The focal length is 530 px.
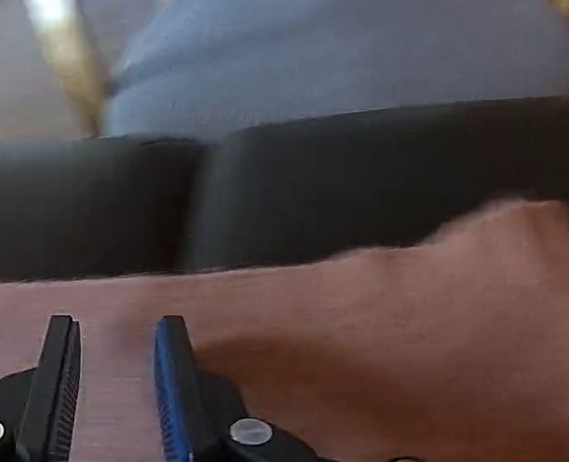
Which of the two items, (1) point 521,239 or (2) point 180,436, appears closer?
(2) point 180,436

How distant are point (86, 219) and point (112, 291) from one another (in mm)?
86

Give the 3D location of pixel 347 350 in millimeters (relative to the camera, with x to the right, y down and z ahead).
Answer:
(17, 29, 130)

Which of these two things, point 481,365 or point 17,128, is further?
point 17,128

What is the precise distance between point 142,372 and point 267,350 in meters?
0.03

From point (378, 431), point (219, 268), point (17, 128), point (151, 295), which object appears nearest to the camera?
point (378, 431)

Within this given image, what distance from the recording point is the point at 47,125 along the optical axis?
1237 millimetres

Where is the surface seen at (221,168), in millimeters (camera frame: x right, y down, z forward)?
(-28, -28, 237)

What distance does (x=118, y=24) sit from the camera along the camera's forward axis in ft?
5.13

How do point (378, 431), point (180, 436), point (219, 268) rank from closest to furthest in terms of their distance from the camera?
1. point (180, 436)
2. point (378, 431)
3. point (219, 268)

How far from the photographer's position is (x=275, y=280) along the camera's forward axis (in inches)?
5.83

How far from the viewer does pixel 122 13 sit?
5.282 ft

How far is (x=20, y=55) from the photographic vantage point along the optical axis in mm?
1526

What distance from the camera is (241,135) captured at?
0.25m

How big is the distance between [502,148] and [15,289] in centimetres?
20.3

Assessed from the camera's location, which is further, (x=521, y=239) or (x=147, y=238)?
(x=147, y=238)

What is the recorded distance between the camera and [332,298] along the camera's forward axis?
0.14m

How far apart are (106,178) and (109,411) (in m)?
0.14

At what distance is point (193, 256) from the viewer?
20.7 centimetres

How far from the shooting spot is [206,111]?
399 mm

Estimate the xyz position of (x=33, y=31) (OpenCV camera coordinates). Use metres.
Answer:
(-0.872, -0.725, 1.644)

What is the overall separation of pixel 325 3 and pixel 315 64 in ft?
0.36

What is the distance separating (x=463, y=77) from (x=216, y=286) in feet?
1.05
